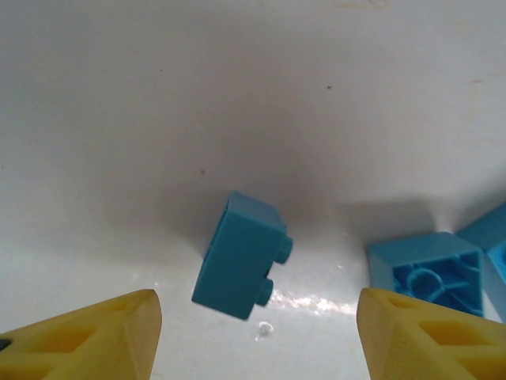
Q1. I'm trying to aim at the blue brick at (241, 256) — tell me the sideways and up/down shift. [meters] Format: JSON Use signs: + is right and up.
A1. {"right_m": -0.005, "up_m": 0.014}

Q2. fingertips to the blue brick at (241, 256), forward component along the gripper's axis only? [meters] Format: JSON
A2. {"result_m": 0.005}

